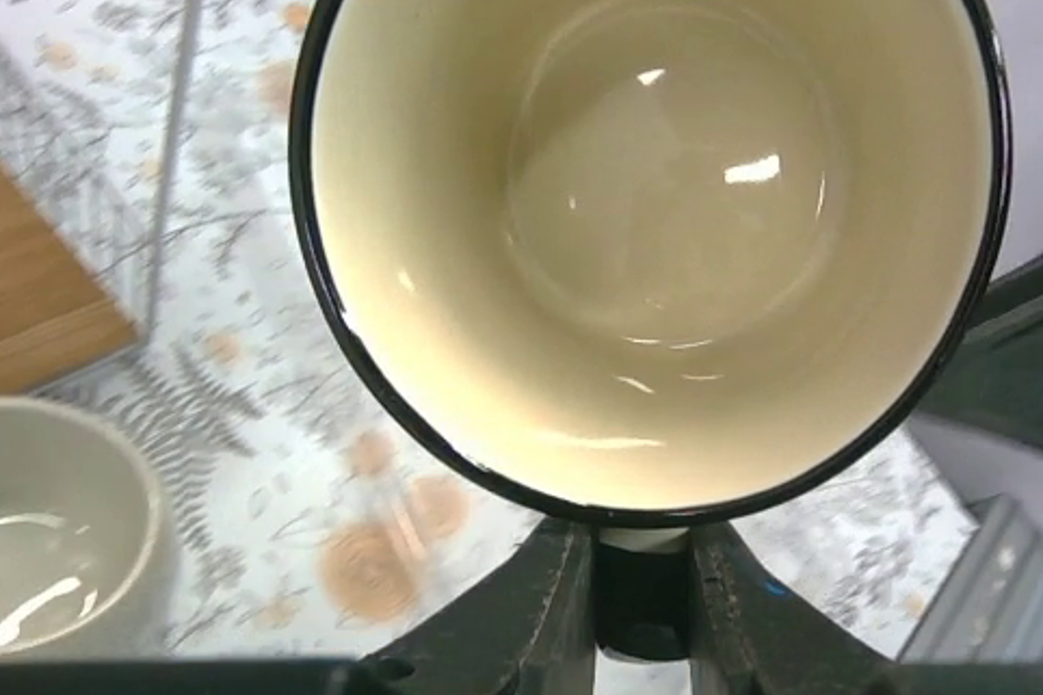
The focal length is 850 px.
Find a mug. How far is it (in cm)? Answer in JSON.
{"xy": [652, 156], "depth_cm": 13.8}
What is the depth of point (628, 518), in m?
0.12
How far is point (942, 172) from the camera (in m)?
0.11
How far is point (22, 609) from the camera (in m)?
0.30
